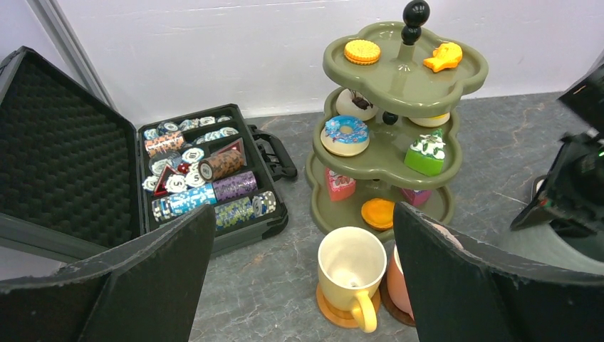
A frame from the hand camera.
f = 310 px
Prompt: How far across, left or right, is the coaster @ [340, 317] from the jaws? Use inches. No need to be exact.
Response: Close to 2 inches right.

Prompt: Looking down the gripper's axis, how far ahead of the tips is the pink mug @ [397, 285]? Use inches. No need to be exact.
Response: Estimated 2 inches.

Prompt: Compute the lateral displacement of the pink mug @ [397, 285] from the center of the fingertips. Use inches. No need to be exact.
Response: From here, 4 inches right.

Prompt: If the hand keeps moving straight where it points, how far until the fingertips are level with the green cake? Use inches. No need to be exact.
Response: 7 inches.

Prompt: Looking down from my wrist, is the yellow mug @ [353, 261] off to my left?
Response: nope

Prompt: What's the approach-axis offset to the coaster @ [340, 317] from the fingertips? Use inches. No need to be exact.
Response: Approximately 1 inch.

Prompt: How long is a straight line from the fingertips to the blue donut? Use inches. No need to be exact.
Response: Approximately 12 inches.

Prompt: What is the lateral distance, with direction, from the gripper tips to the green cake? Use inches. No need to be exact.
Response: Looks like 6 inches right.

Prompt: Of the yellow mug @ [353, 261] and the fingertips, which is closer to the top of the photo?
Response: The fingertips are nearer the top of the photo than the yellow mug @ [353, 261].

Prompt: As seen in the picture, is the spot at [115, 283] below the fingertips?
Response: Yep.

